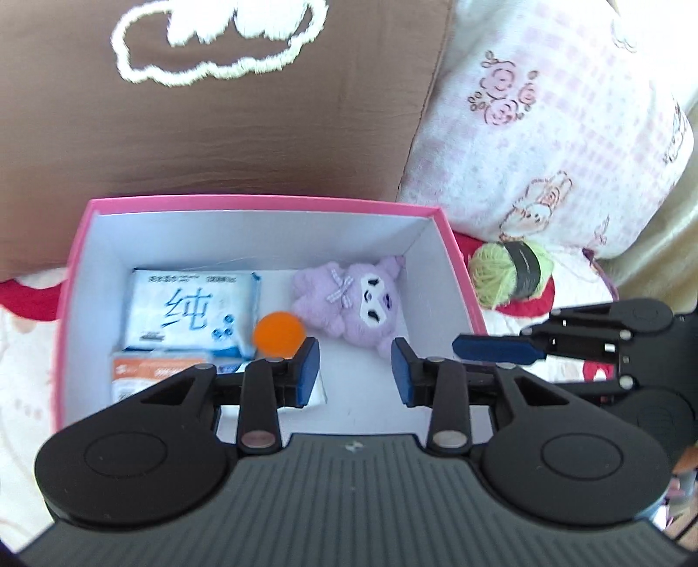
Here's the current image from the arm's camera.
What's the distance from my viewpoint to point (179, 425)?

6.0 cm.

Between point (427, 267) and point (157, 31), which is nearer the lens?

Point (157, 31).

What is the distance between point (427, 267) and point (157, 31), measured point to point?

29.5 cm.

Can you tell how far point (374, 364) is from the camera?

29.8 cm.

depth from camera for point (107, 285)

20.9 cm.

